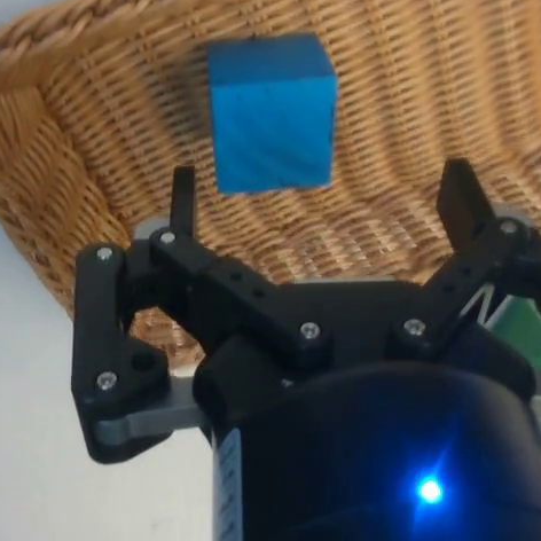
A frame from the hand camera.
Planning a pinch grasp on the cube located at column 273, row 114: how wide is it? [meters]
0.050 m wide.
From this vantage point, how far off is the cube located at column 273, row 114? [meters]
Roughly 0.278 m from the viewpoint.
